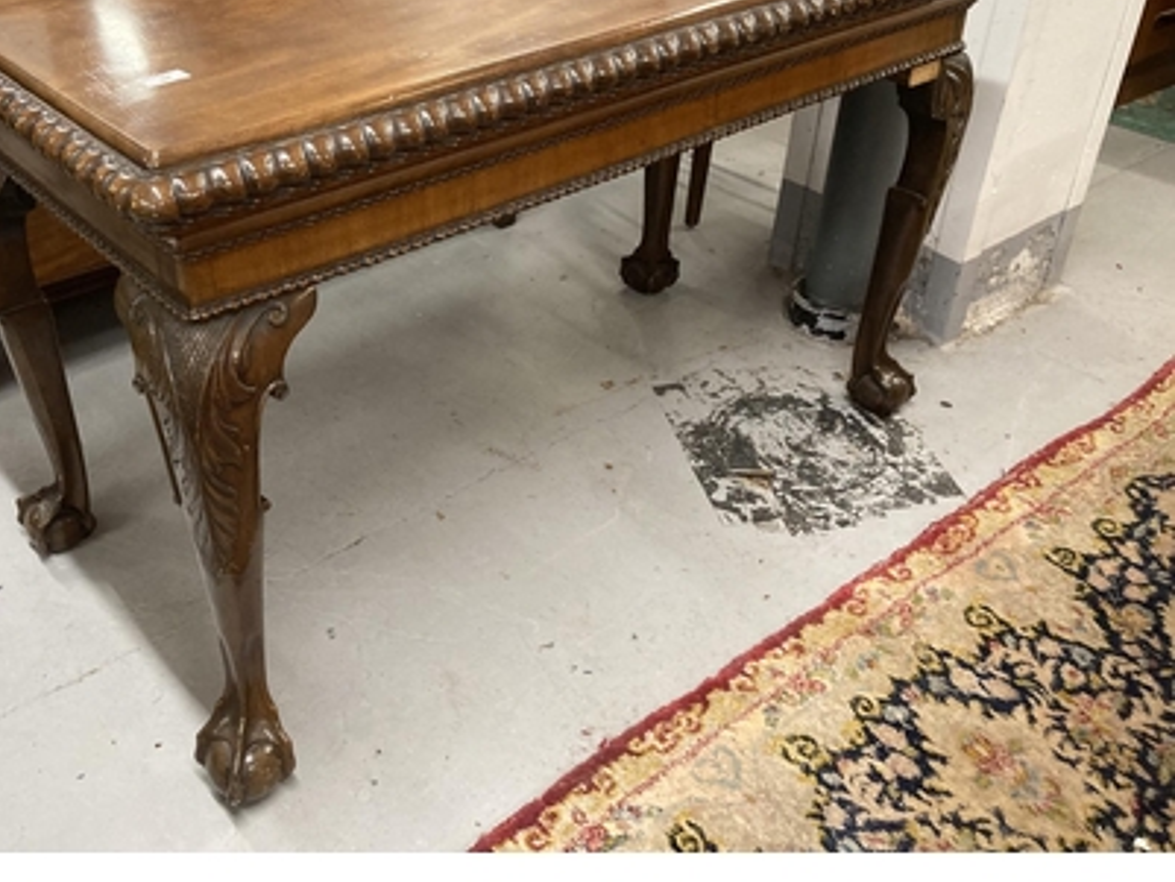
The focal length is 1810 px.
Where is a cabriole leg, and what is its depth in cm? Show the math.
Position in the image: (224, 499)
Edges: (206, 323), (253, 798)
Size in the image = √((253 - 206)² + (798 - 323)²) = 477 px
Real size ≈ 51.6 cm
Distance = focal length · real size / size in the image = 1810 · 51.6 / 477 = 195.8 cm
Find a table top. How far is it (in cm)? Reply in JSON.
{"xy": [443, 4], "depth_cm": 213.3}
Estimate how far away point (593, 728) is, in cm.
230.8
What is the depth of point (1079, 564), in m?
2.572
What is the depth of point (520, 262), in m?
3.469
